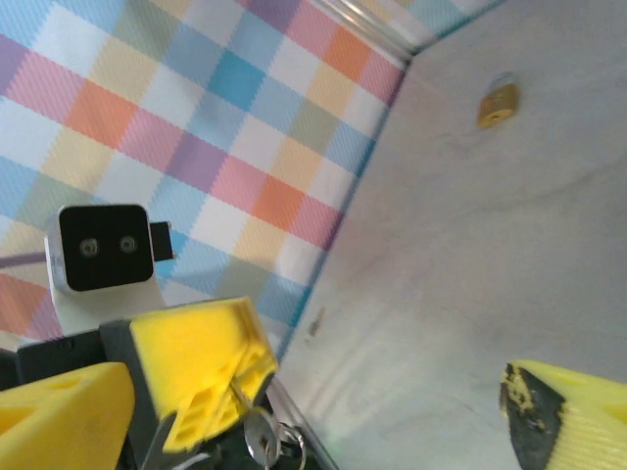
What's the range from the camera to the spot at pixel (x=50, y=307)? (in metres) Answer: About 0.645 metres
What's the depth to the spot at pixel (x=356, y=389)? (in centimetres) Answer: About 50.3 centimetres
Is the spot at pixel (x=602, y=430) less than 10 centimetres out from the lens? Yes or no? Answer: Yes
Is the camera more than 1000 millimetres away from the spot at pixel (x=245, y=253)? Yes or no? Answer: No
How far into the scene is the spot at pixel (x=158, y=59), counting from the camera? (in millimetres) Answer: About 681 millimetres
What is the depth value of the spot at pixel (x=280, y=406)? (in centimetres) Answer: About 65.7 centimetres
